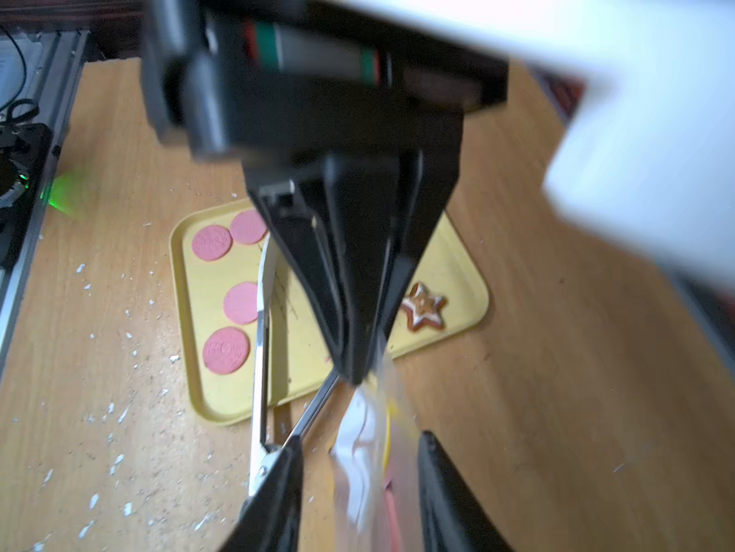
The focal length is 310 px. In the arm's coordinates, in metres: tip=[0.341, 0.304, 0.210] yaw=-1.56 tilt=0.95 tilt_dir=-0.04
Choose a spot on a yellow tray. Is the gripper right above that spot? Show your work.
Yellow tray: pixel (456, 267)
Spot straight below the gripper: (338, 449)
Offset right in the picture ~ 0.127 m
Offset up in the picture ~ 0.171 m
Picture right, in the arm's axes = (cos(yaw), sin(yaw)) = (cos(-1.56), sin(-1.56)) = (0.011, -1.000)
Picture up, in the arm's axes = (-sin(yaw), cos(yaw)) = (1.000, 0.011)
Move = offset right * picture right + offset up * picture up = 0.127 * (0.011, -1.000) + 0.171 * (1.000, 0.011) = (0.172, -0.125) m
Target = tip + move = (0.341, 0.304) + (0.172, -0.125) = (0.513, 0.179) m
Distance to move = sqrt(0.172**2 + (-0.125)**2) = 0.213 m
Lined up (within 0.02 m)? 0.213 >= 0.02, so no
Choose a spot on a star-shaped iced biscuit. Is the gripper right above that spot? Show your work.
Star-shaped iced biscuit: pixel (423, 305)
Spot straight below the gripper: (338, 449)
Offset right in the picture ~ 0.083 m
Offset up in the picture ~ 0.122 m
Picture right, in the arm's axes = (cos(yaw), sin(yaw)) = (cos(-1.56), sin(-1.56)) = (0.011, -1.000)
Picture up, in the arm's axes = (-sin(yaw), cos(yaw)) = (1.000, 0.011)
Move = offset right * picture right + offset up * picture up = 0.083 * (0.011, -1.000) + 0.122 * (1.000, 0.011) = (0.123, -0.082) m
Target = tip + move = (0.341, 0.304) + (0.123, -0.082) = (0.464, 0.222) m
Distance to move = sqrt(0.123**2 + (-0.082)**2) = 0.148 m
Lined up (within 0.02 m)? 0.148 >= 0.02, so no
